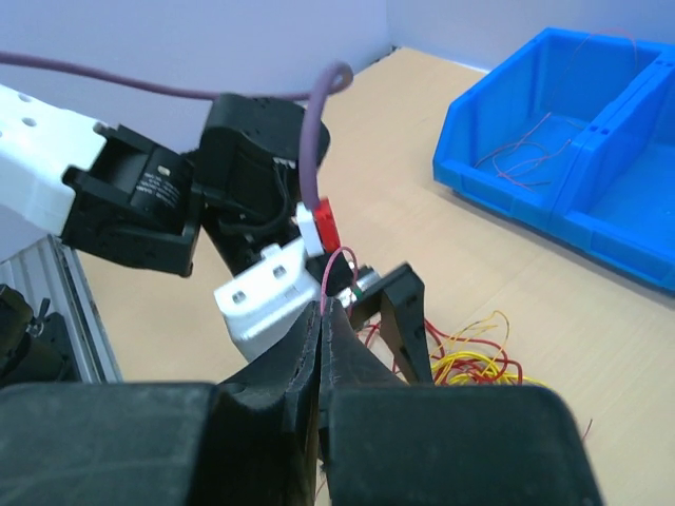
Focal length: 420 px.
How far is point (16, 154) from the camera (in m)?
0.208
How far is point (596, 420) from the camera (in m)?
0.338
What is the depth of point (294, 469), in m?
0.061
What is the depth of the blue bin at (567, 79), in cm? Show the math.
Physical size ~ 24.7 cm
Opposite edges: (476, 200), (590, 36)
Size in the image = sqrt((590 - 476)**2 + (200 - 36)**2) = 200 px
Distance = focal length * physical size / size in the image = 420 * 24.7 / 200 = 51.9 cm
